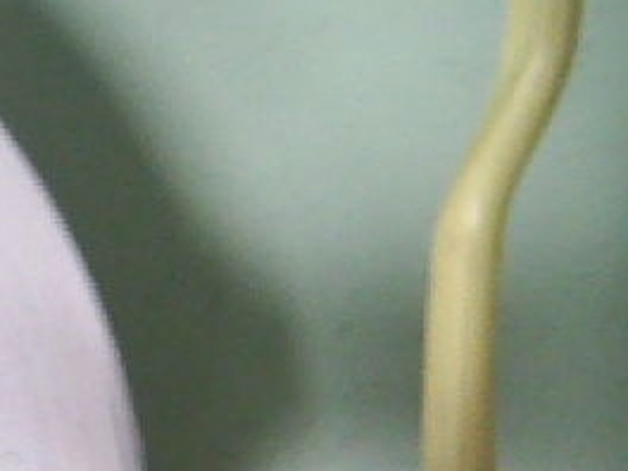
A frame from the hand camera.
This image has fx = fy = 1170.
> Camera distance of point (617, 46)?
16.9 cm
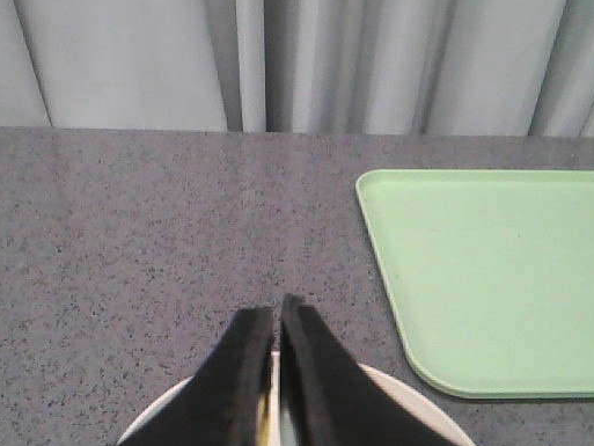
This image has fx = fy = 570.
> Camera distance of point (110, 351)?
36.9 cm
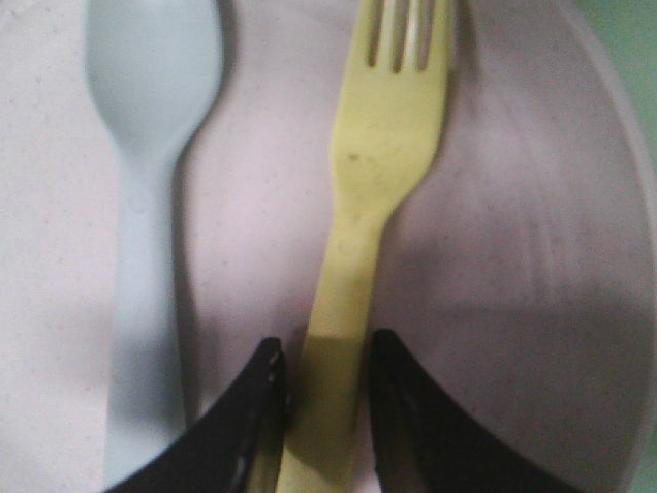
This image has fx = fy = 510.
> Camera distance of point (290, 199)?
12.1 cm
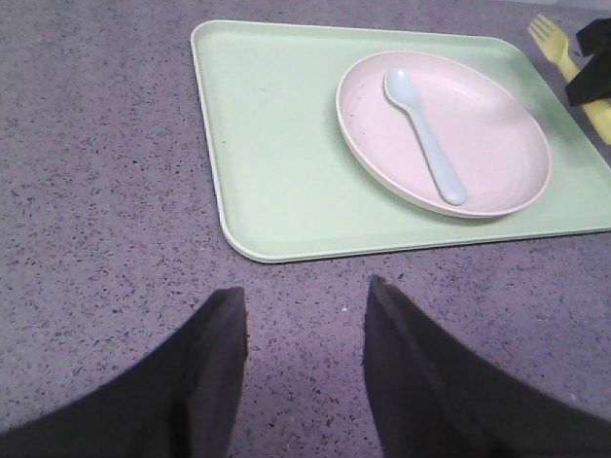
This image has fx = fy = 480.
> Camera distance of point (181, 399)?
7.3 cm
